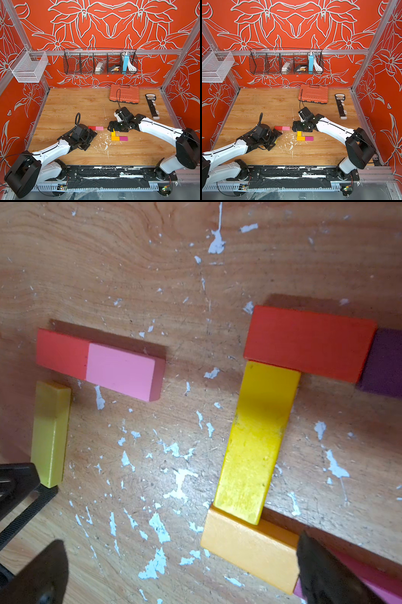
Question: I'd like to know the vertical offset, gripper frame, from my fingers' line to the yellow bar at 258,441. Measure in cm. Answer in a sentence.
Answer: To line the gripper up with the yellow bar at 258,441 in its own frame, it must move 0.4 centimeters up.

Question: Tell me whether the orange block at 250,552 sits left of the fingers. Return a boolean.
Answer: false

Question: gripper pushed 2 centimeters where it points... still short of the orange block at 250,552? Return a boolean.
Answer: true

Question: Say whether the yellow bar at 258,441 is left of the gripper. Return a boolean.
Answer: false

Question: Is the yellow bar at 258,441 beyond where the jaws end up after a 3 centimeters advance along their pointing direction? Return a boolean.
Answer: true

